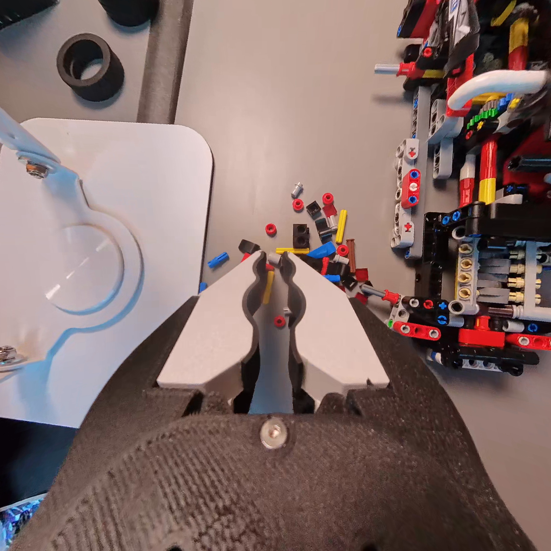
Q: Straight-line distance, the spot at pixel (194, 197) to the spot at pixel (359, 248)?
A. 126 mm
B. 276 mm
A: A
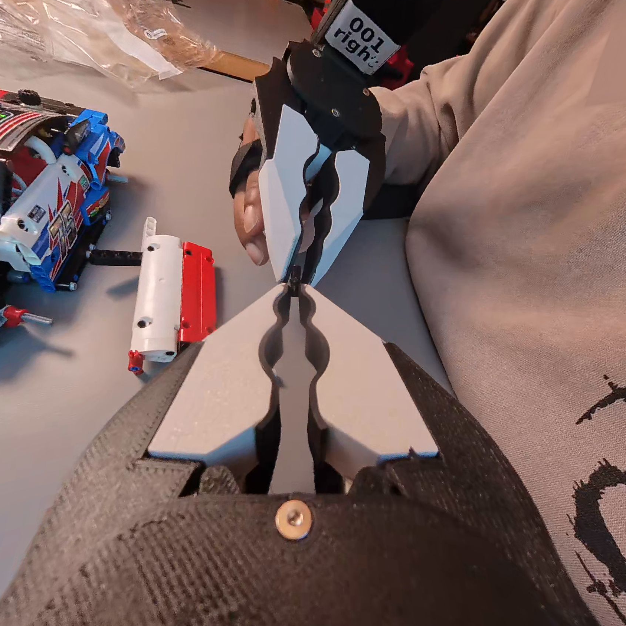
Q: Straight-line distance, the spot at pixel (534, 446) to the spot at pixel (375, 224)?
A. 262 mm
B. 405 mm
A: A
